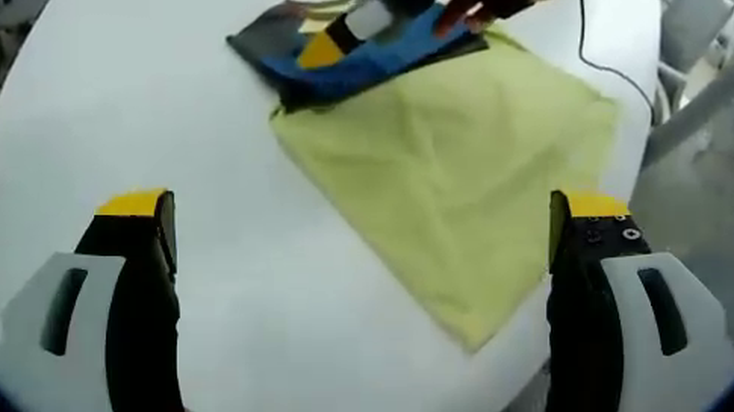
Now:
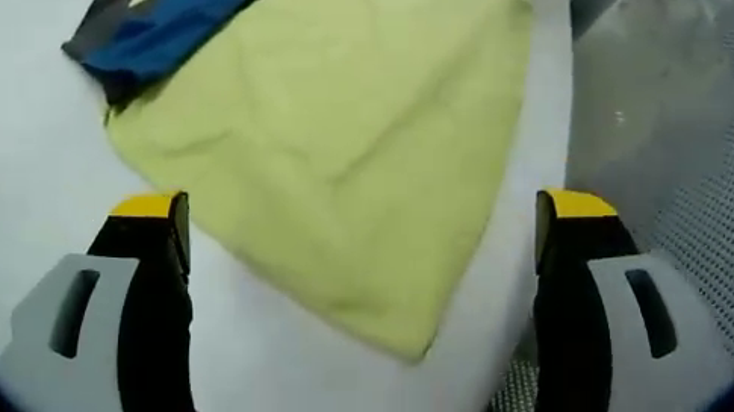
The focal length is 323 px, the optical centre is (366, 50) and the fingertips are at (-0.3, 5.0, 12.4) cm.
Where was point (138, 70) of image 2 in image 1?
[317, 88]
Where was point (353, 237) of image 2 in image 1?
[462, 255]
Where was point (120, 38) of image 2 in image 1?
[296, 55]
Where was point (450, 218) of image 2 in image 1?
[526, 259]
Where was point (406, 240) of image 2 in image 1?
[495, 265]
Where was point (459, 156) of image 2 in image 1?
[541, 221]
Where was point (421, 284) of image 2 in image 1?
[497, 298]
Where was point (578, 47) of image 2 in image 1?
[643, 175]
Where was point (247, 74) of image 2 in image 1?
[405, 122]
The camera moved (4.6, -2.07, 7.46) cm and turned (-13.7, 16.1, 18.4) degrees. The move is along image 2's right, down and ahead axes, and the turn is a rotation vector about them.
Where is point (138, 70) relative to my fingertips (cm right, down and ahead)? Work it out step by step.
In image 1: (317, 88)
Lens distortion: too large to triangulate
Depth ≈ 19.3 cm
Right of the camera ≈ -16.7 cm
Down from the camera ≈ 1.4 cm
From the fingertips = (right, down, depth) − fingertips = (-16.7, 1.4, 19.3) − (-0.3, 5.0, 12.4) = (-16.4, -3.6, 6.9) cm
Is that point where the fingertips would close? no
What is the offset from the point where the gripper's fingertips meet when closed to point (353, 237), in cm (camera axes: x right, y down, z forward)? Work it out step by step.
In image 1: (462, 255)
Lens distortion: too large to triangulate
Depth ≈ 13.6 cm
Right of the camera ≈ -0.6 cm
Down from the camera ≈ 8.9 cm
From the fingertips = (right, down, depth) − fingertips = (-0.6, 8.9, 13.6) − (-0.3, 5.0, 12.4) = (-0.3, 3.9, 1.2) cm
Is that point where the fingertips would close? no
